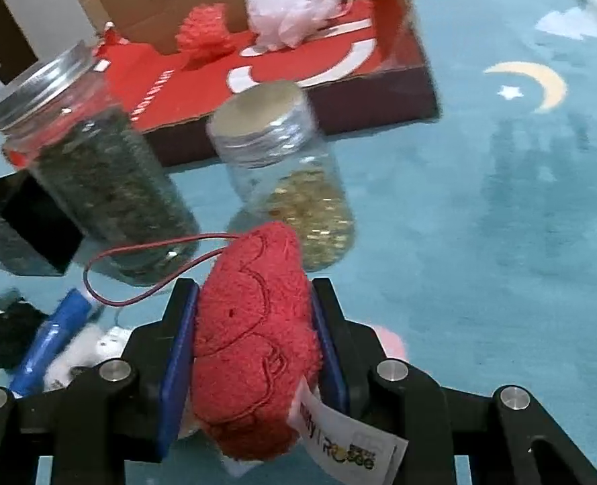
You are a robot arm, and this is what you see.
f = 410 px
Estimate the camera's range to the point at 258,263. -> Its depth is about 11.2 centimetres.
Taking the point at 167,402 as the reference, how far behind it is the point at 512,157 in depth? -> Estimated 12.0 centimetres.
For this image, determine the depth of the point at 219,175. -> Approximately 26.4 centimetres.
